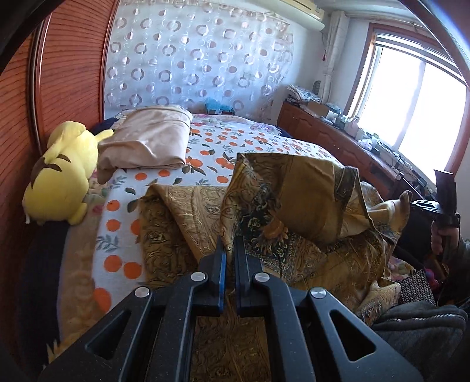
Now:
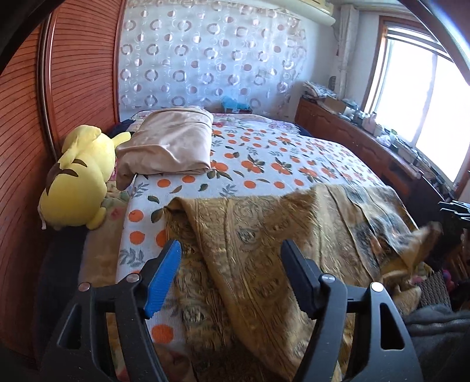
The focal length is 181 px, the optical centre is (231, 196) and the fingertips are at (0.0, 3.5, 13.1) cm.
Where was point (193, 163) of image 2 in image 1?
[169, 159]
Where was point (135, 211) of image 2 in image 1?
[112, 201]
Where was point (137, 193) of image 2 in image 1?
[115, 185]
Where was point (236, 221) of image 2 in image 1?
[203, 199]
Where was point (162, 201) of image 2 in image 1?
[138, 193]
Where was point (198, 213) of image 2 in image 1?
[168, 190]
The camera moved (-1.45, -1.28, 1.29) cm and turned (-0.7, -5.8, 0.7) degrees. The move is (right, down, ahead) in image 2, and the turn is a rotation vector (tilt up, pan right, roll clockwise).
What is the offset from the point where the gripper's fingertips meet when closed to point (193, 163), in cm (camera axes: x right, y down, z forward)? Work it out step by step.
Same point in image 1: (169, 159)
Lens distortion: small
With the camera's turn undone = (169, 159) rotated by (0.7, 5.8, -0.7) degrees = (188, 158)
Shift in x = 188 − 193 = -5 px, too small to triangulate
Depth ≈ 27.1 cm
Right of the camera ≈ -5.8 cm
Down from the camera ≈ -5.1 cm
From the fingertips = (right, down, depth) − fingertips = (-5.8, -5.1, 27.1) − (0.0, 3.5, 13.1) = (-5.8, -8.6, 14.0) cm
Between the fingers? no
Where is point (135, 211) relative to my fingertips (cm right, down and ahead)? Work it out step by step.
Same point in image 1: (112, 201)
Lens distortion: large, but it has little effect on this depth
With the camera's turn undone = (112, 201) rotated by (0.7, 5.8, -0.7) degrees = (137, 200)
Shift in y = 200 − 211 = -11 px
Pixels from centre = 200 − 196 = 4 px
Depth = (focal length × move down − pixels from centre × move ahead) ÷ shift = (181 × (-1.28) − 4 × 1.29) ÷ (-11) = (-231.68 − 5.16) ÷ (-11) = -236.84 ÷ (-11) = 21.5 cm
Right of the camera ≈ -12.7 cm
Down from the camera ≈ 1.9 cm
From the fingertips = (right, down, depth) − fingertips = (-12.7, 1.9, 21.5) − (0.0, 3.5, 13.1) = (-12.7, -1.6, 8.4) cm
Between the fingers? no
